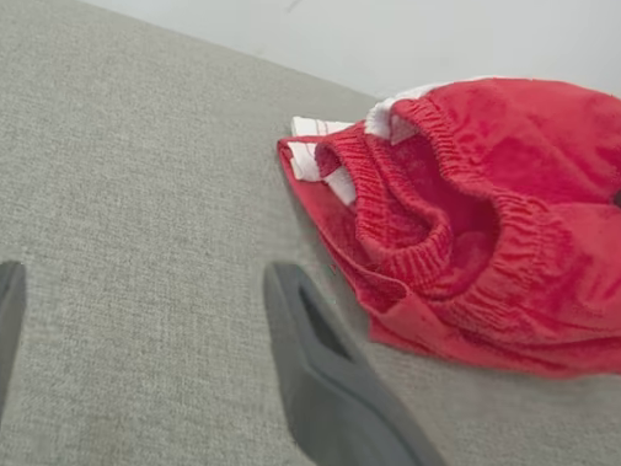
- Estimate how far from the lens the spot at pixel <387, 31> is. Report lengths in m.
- 0.641 m.
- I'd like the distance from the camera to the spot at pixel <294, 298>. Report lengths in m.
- 0.095 m.
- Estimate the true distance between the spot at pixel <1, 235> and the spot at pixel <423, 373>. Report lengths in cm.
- 16.1 cm.
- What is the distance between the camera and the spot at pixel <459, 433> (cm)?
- 23.2 cm.
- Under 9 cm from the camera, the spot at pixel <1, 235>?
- No.
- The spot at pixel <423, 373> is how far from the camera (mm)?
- 242 mm.
